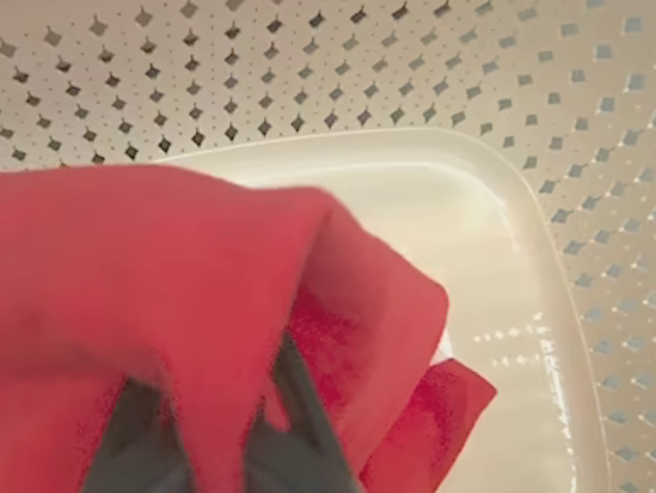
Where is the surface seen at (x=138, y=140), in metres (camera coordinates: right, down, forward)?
(-0.059, -0.033, 0.258)

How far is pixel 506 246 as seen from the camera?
28.0cm

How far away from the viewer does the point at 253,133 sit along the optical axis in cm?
26.8

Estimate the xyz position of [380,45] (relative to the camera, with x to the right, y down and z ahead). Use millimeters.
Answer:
(14, -56, 235)

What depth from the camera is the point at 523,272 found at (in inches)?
10.96

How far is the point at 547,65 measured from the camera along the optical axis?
227 mm

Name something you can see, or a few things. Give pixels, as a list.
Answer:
- red garment [40,292]

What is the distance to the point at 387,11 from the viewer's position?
21.8cm

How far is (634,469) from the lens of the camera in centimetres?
25.1

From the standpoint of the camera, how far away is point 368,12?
219 mm

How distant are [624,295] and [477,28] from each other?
3.25 inches

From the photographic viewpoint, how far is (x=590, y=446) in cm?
26.8
